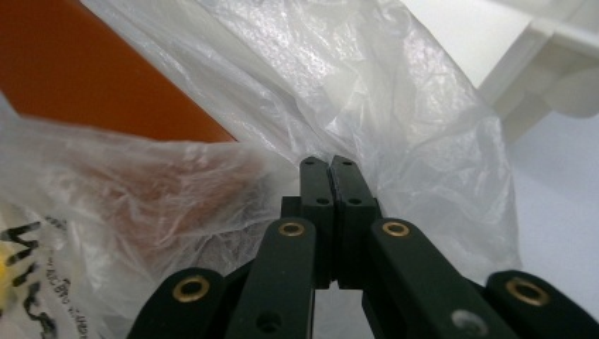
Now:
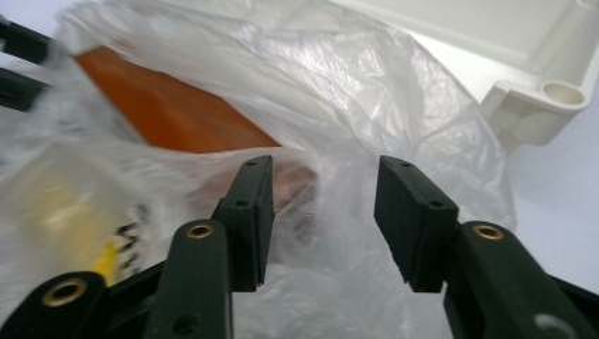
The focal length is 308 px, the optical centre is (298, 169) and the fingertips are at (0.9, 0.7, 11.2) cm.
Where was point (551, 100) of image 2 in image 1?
out of view
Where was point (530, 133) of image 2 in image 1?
[571, 100]
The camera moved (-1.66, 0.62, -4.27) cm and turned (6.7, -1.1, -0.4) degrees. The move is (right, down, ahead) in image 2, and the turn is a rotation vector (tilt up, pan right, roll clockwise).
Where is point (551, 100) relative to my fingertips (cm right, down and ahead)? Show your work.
Same point in image 1: out of view, so can't triangulate
Estimated depth ≈ 13.1 cm
Right of the camera = (x - centre x) · depth / focal length = (551 - 298) · 13.1 / 308 = 10.8 cm
Down from the camera = (y - centre y) · depth / focal length = (100 - 169) · 13.1 / 308 = -2.9 cm
Offset = (right, down, depth) - fingertips = (10.8, -2.9, 13.1) - (0.9, 0.7, 11.2) = (9.9, -3.6, 1.9) cm
If I closed now, would that point be between the fingertips? no
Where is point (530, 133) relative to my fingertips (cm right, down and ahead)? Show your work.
Same point in image 1: (571, 100)
Lens distortion: small
Without the rotation = (571, 100) rotated by (-6.7, 1.1, 0.4) degrees = (577, 138)
Disparity in x = 577 - 530 = 47 px
Pixels from centre = 577 - 298 = 279 px
Depth = (focal length · move right - pixels from centre · move ahead) / disparity = (308 · (-1.66) - 279 · (-4.27)) / 47 = (-511.28 - (-1191.33)) / 47 = 680.05 / 47 = 14.5 cm
Right of the camera = (x - centre x) · depth / focal length = (530 - 298) · 14.5 / 308 = 10.9 cm
Down from the camera = (y - centre y) · depth / focal length = (133 - 169) · 14.5 / 308 = -1.7 cm
Offset = (right, down, depth) - fingertips = (10.9, -1.7, 14.5) - (0.9, 0.7, 11.2) = (10.0, -2.4, 3.3) cm
If I closed now, would that point be between the fingertips? no
